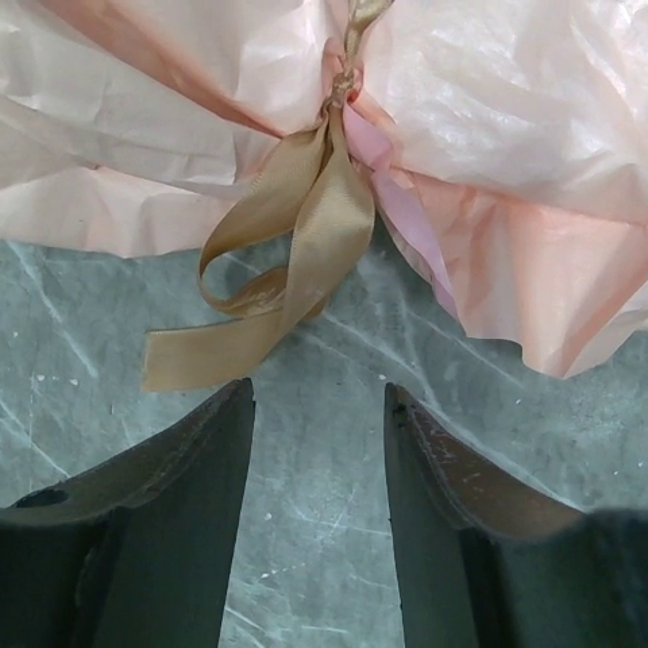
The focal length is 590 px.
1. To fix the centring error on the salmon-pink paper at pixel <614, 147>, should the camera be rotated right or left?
right
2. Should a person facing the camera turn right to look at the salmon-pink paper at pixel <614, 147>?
no
